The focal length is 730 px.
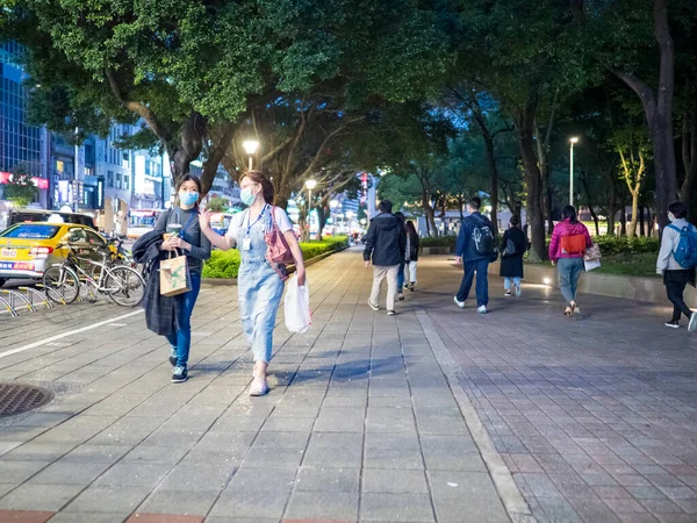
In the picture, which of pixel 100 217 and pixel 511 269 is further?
pixel 100 217

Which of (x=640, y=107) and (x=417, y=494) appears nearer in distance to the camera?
(x=417, y=494)

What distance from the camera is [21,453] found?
4.24 meters

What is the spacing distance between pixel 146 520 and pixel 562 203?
5834 centimetres

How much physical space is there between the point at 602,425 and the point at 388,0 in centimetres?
1336

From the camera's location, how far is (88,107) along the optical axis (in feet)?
75.9

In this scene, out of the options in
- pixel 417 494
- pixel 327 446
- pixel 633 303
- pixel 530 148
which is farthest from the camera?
pixel 530 148

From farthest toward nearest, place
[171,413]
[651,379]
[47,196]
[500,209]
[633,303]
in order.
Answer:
1. [500,209]
2. [47,196]
3. [633,303]
4. [651,379]
5. [171,413]

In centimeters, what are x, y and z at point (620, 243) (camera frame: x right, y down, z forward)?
(1082, -71, 2912)

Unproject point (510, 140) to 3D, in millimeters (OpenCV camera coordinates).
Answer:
(9706, -7271, 43938)

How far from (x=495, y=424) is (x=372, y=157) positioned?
26.9 metres

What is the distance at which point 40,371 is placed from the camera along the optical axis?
671cm

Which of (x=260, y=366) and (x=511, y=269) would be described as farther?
(x=511, y=269)

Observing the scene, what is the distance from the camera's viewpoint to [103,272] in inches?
508

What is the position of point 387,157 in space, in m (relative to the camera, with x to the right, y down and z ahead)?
(1.60, -4.27, 30.12)

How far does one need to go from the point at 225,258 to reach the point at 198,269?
12.0 metres

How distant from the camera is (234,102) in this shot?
1479 cm

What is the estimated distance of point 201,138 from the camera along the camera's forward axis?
795 inches

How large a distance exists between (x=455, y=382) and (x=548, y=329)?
4.32 meters

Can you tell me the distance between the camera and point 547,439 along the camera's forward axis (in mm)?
4668

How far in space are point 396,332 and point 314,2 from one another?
8.03 metres

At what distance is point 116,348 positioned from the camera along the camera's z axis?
26.7ft

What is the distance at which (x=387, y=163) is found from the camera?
30.8 m
